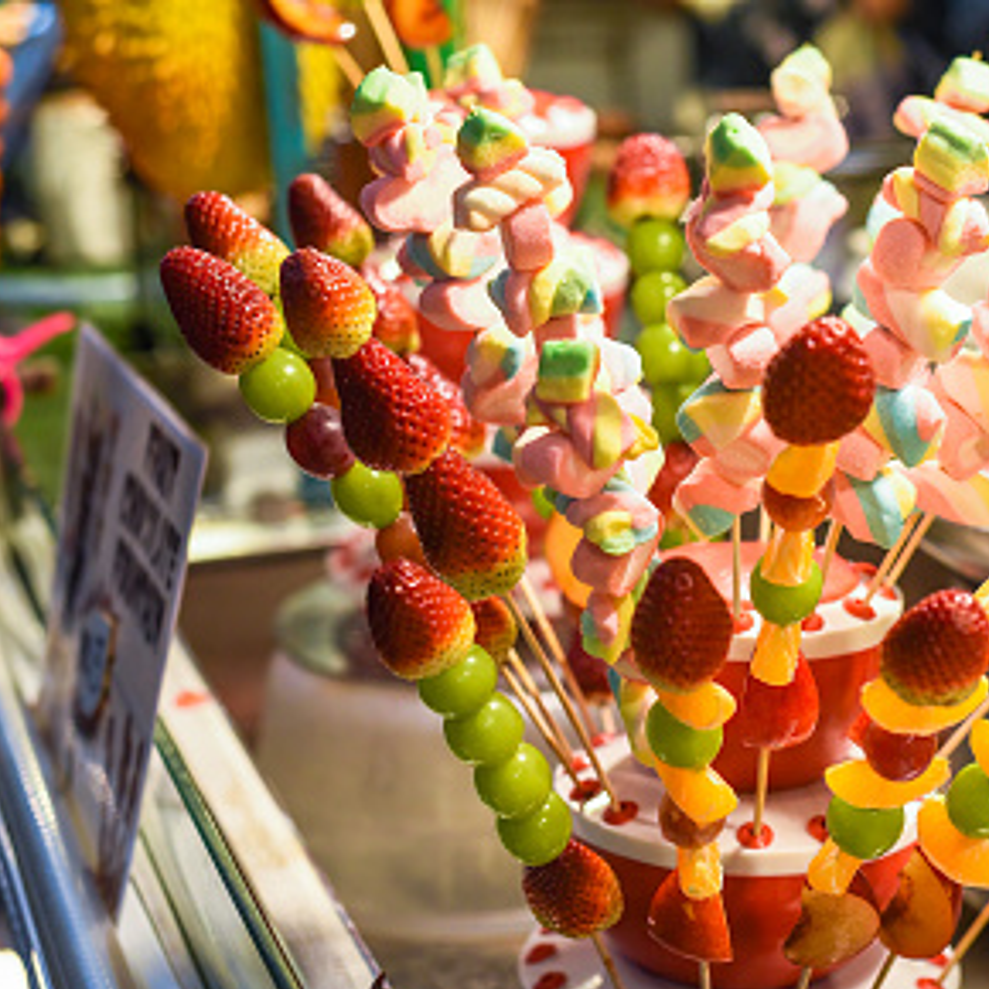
**Question:** Which is further into the scene, the wooden skewer stick seen at (564, 700) or the price tag seen at (117, 595)? Answer in a sentence.
**Answer:** Of the wooden skewer stick seen at (564, 700) and the price tag seen at (117, 595), the one with the larger depth is the price tag.

**Question:** depth from camera for the red strawberry seen at (468, 526)
Answer in a sentence.
**Answer:** In camera coordinates, the red strawberry seen at (468, 526) has a depth of 98.9cm.

**Question:** Distance from camera to pixel (799, 97): does it exceed 50cm? (yes/no)
**Answer:** Yes

**Question:** Let me know the depth of pixel (523, 233). Answer in a sentence.
**Answer:** The distance from the camera to pixel (523, 233) is 99.6cm.

**Question:** Of pixel (680, 666) and pixel (421, 816), is the latter farther from the camera? (yes/no)
**Answer:** Yes

**Question:** If you stretched a string from the wooden skewer stick seen at (564, 700) straight to pixel (680, 666), how long would it be? Reply in plain English.
**Answer:** Straight-line distance, the wooden skewer stick seen at (564, 700) to pixel (680, 666): 15.4cm.

